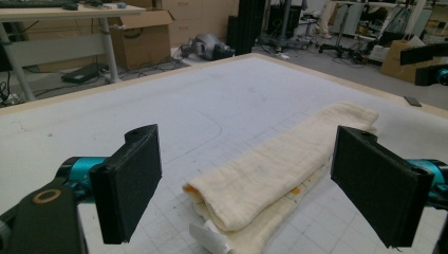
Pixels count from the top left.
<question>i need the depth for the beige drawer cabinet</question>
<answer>Depth: 297.3 centimeters.</answer>
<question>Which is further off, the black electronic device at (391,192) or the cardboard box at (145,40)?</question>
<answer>The cardboard box is more distant.</answer>
